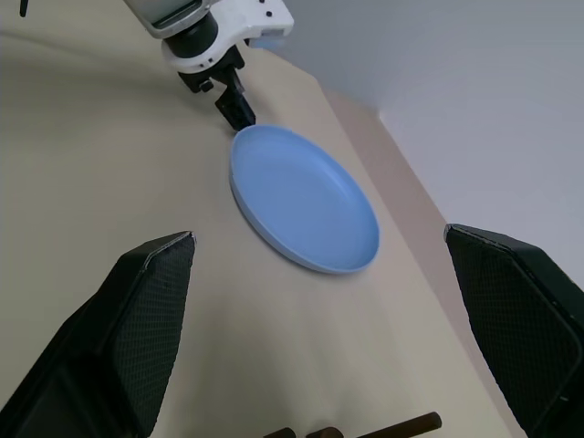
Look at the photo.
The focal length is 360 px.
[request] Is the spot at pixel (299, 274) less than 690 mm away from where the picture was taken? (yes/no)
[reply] Yes
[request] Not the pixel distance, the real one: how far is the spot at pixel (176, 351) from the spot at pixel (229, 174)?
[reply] About 273 mm
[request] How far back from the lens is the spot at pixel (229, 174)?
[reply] About 347 mm
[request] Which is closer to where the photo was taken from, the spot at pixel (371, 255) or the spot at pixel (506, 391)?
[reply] The spot at pixel (506, 391)
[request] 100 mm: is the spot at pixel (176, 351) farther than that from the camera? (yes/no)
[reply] No
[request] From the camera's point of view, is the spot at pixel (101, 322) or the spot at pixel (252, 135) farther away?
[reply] The spot at pixel (252, 135)
